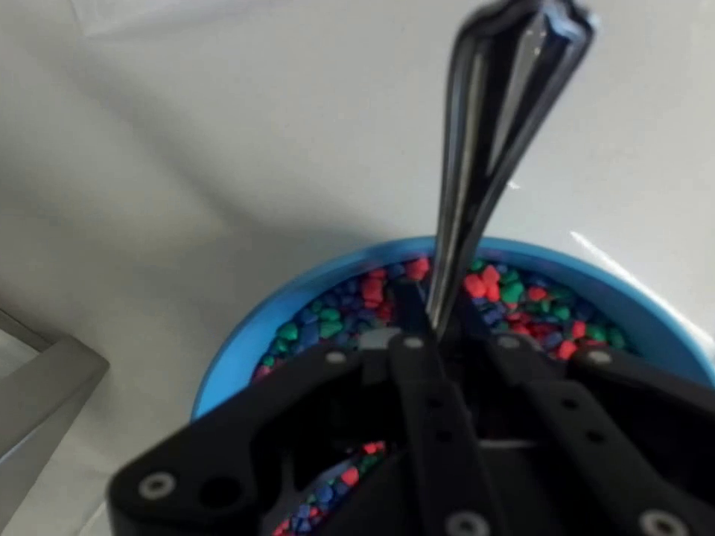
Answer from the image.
(1) Distance of the spot at pixel (623, 230) from the lens? Answer in inches. A rough figure will do.
Solution: 8 in
(2) What's the distance to the metal spoon at (476, 171) from the camera position? Answer in inches. A rough figure will do.
Solution: 5 in
(3) Who's closer to the camera, the spot at pixel (579, 463) or the spot at pixel (678, 208)?
Solution: the spot at pixel (579, 463)
(4) What's the camera depth reading for the spot at pixel (143, 500)? Answer in inches. A rough figure will do.
Solution: 3 in
